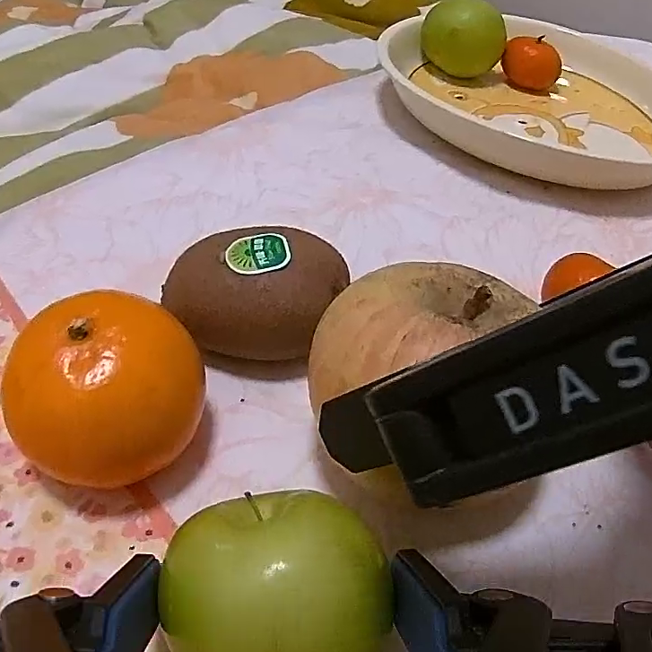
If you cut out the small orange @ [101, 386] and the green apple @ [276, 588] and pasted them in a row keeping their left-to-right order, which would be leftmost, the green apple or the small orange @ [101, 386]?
the small orange
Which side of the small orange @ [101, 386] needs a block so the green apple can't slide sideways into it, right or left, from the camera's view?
right
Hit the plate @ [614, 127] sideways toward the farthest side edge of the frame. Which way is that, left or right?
left
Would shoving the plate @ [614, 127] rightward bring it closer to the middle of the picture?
no
